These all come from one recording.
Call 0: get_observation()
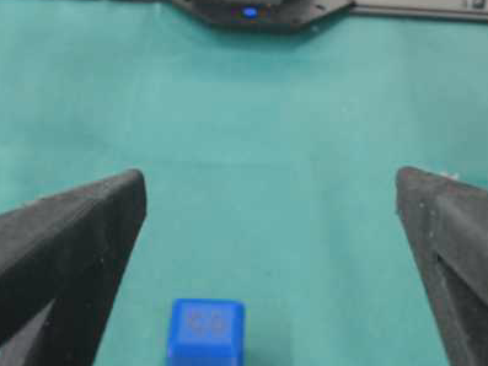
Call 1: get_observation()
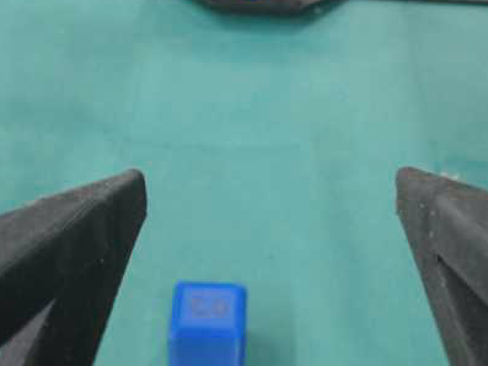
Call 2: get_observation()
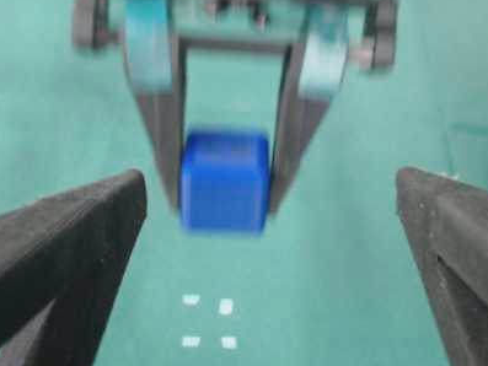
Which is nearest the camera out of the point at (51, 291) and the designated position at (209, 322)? the point at (51, 291)
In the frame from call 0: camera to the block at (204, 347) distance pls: roughly 41.3cm
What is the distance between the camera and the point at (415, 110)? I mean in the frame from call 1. roughly 63.3cm
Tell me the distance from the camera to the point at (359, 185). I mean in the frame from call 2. roughly 52.8cm
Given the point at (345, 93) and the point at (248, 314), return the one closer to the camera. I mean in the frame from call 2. the point at (248, 314)
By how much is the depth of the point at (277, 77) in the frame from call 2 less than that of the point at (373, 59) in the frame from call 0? 10.7cm
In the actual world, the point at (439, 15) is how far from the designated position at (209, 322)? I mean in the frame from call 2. roughly 37.4cm
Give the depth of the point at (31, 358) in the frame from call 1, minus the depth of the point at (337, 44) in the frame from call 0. -60.1cm
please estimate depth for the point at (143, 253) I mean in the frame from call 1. roughly 50.5cm
